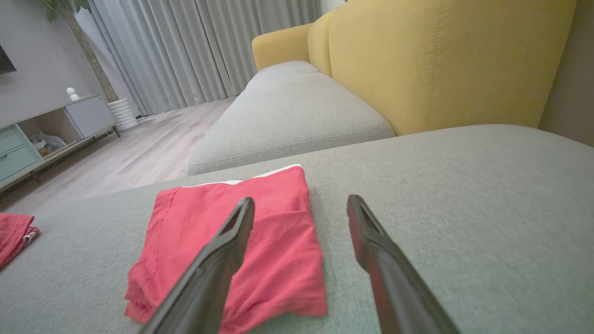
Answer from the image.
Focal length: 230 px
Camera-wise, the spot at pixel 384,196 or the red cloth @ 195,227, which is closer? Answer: red cloth @ 195,227
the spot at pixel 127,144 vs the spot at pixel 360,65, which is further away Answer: spot at pixel 127,144
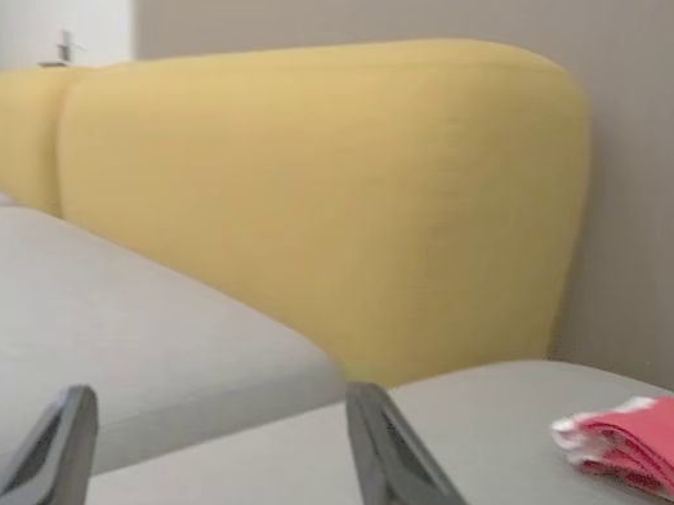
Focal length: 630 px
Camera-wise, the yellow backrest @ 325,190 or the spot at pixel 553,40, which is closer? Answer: yellow backrest @ 325,190
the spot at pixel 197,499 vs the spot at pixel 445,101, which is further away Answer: spot at pixel 445,101
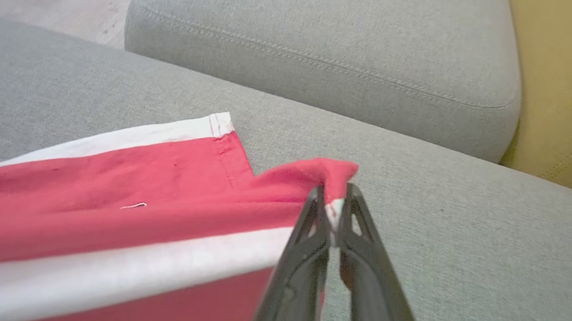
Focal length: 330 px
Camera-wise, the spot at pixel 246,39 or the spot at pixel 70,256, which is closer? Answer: spot at pixel 70,256
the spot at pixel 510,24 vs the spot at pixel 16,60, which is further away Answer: spot at pixel 510,24
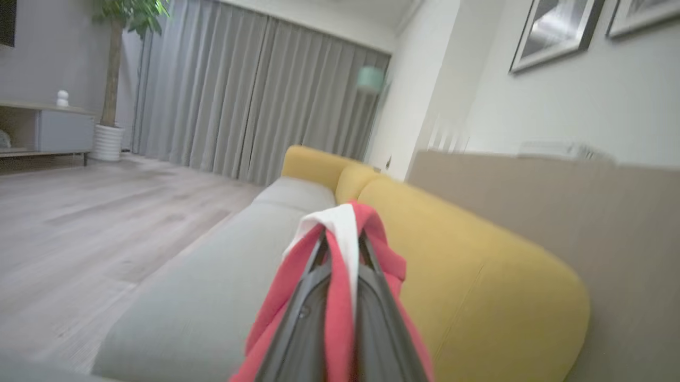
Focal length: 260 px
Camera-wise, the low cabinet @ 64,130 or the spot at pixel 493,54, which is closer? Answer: spot at pixel 493,54
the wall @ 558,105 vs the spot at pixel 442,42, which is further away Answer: spot at pixel 442,42
